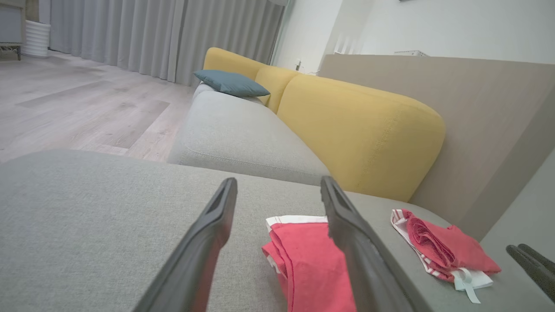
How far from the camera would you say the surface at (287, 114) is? 148.0 centimetres.
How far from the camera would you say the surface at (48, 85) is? 159.7 centimetres.
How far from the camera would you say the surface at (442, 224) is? 60.0 centimetres.
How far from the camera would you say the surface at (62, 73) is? 201.8 centimetres.
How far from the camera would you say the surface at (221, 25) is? 331.5 centimetres.
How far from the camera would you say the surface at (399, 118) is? 68.6 centimetres.
